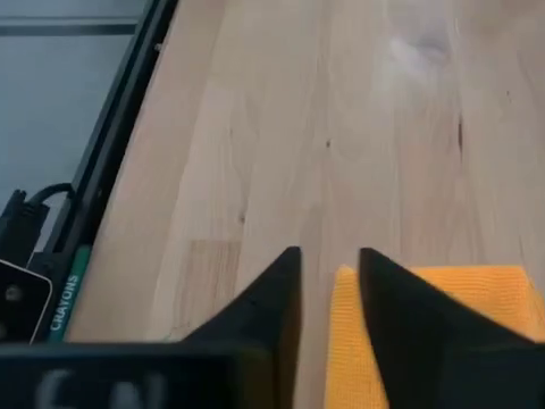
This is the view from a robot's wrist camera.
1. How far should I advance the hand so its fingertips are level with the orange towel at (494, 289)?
5.1 centimetres
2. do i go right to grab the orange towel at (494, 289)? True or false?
true
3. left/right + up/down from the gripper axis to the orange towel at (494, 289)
8.0 centimetres right, then 4.1 centimetres down
